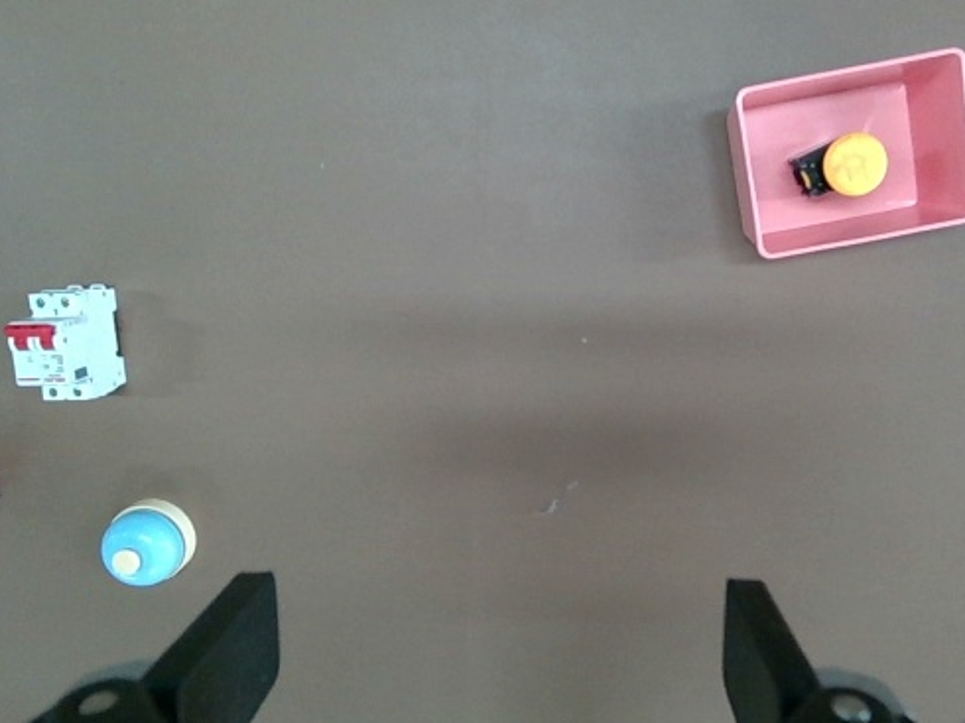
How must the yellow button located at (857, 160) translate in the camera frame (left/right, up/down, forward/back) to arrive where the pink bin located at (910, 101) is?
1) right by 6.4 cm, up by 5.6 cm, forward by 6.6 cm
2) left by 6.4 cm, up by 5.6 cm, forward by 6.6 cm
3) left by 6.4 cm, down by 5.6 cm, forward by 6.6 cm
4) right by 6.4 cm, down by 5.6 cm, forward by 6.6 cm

1) right by 6.4 cm, up by 5.6 cm, forward by 6.6 cm

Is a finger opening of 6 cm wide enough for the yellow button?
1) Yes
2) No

1) Yes

